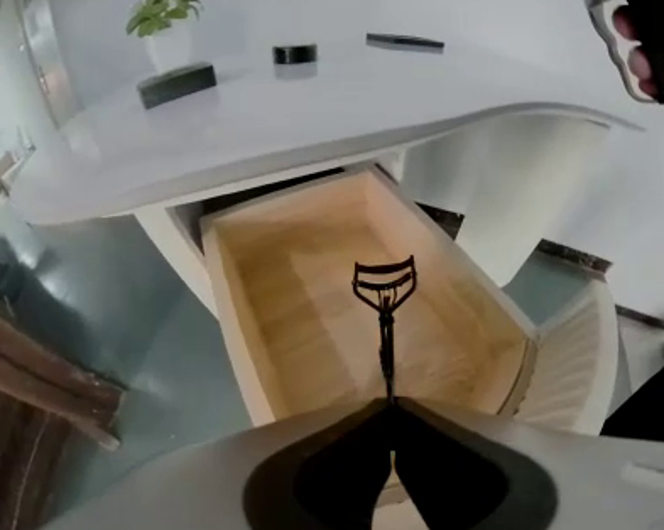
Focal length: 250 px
Behind pixel (242, 338), at a greater camera distance, sits pixel (320, 183), by 11.0 cm.
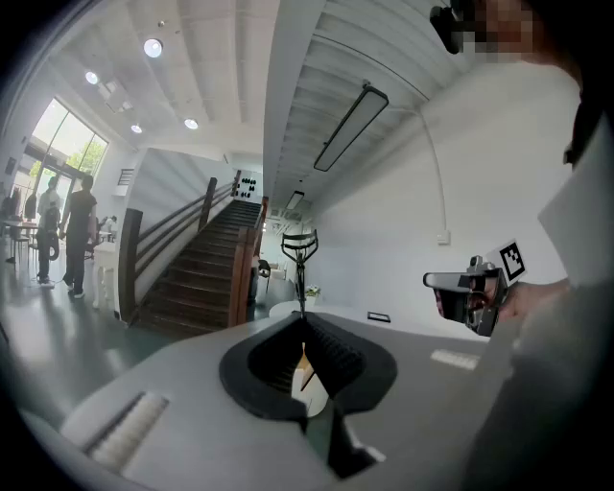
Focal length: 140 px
Behind pixel (215, 241), at a greater camera distance, sits pixel (299, 188), by 51.0 cm.
